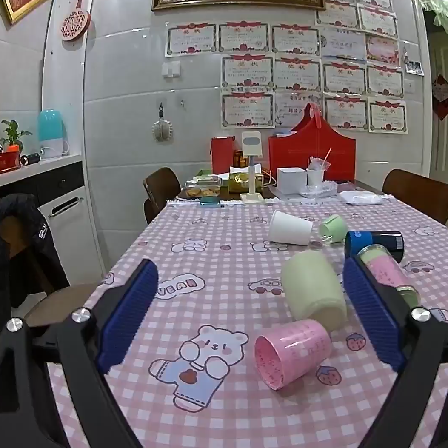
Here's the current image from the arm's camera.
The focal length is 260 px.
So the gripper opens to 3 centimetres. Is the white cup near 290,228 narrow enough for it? No
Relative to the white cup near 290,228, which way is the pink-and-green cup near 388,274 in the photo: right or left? Right
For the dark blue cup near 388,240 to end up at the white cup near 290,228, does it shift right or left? Left
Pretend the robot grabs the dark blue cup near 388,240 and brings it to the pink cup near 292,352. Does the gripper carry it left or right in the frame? Left
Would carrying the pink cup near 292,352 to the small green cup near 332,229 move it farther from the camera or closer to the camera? Farther
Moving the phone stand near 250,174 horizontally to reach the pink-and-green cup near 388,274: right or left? Right
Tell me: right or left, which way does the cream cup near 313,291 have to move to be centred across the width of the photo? Left
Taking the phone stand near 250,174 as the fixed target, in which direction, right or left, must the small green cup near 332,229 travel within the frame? Left
